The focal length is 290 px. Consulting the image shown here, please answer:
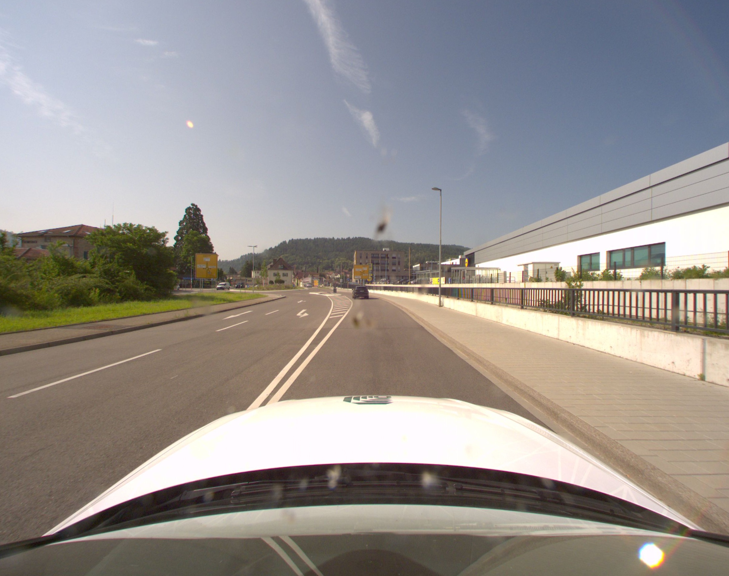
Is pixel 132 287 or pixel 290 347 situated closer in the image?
pixel 290 347

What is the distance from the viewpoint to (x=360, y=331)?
32.8 ft

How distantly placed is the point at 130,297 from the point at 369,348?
74.8ft

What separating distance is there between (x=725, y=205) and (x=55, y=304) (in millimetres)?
34204

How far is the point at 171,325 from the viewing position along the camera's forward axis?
498 inches

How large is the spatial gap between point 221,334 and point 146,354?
2964 mm

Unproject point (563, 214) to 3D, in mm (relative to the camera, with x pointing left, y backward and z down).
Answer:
(-18860, -27864, -6846)

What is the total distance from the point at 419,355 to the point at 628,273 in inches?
897

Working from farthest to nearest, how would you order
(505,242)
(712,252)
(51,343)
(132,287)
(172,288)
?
(505,242), (172,288), (132,287), (712,252), (51,343)

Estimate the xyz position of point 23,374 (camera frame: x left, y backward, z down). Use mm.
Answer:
(6315, -5425, 1573)

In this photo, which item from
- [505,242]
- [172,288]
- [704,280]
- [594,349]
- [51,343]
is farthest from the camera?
[505,242]

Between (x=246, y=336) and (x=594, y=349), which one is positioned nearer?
(x=594, y=349)

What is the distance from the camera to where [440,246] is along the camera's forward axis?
2009 centimetres

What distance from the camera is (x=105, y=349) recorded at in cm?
751

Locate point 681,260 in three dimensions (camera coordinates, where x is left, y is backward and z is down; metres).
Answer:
(-18.50, -17.15, -1.60)

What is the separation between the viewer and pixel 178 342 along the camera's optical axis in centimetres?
843

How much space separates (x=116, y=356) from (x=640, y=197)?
93.2ft

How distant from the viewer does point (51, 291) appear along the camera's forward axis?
629 inches

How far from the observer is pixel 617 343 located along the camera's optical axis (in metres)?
5.82

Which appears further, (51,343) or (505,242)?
(505,242)

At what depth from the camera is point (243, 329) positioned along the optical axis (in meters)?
10.8

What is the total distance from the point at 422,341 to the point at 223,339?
5847 millimetres

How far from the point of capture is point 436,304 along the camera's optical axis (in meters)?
22.4
